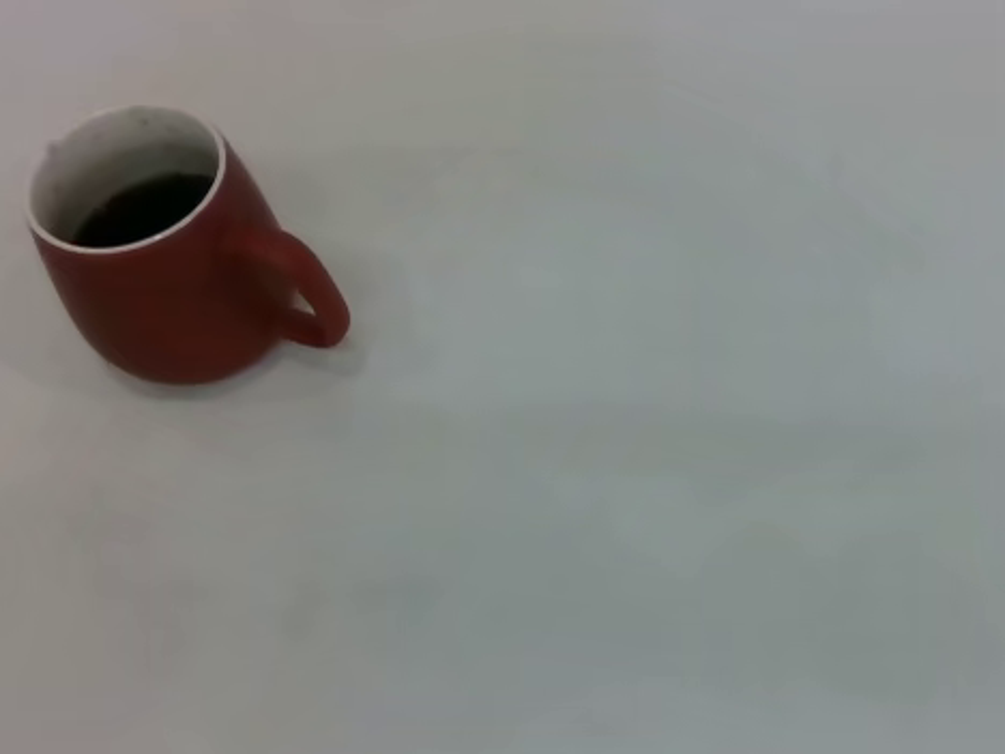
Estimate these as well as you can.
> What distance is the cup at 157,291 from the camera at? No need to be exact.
around 52 cm
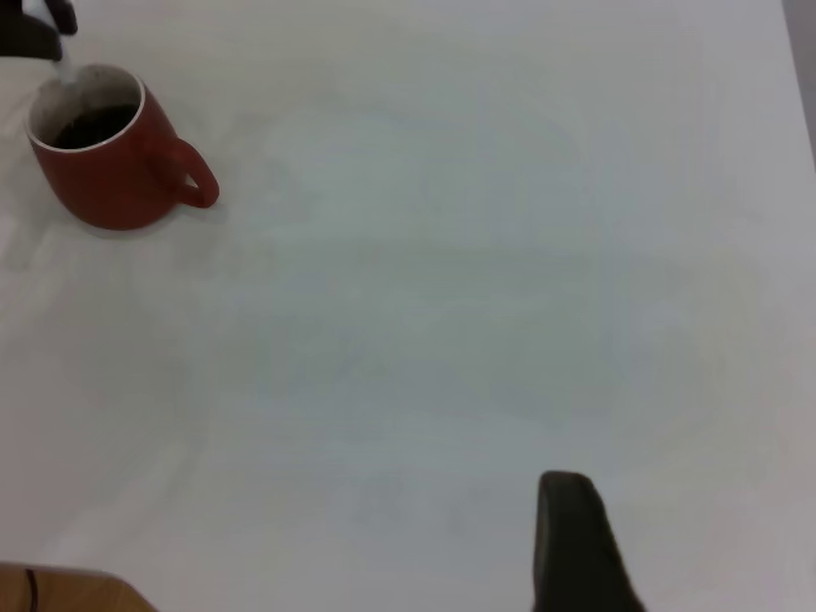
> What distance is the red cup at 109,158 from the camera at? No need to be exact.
around 51 cm
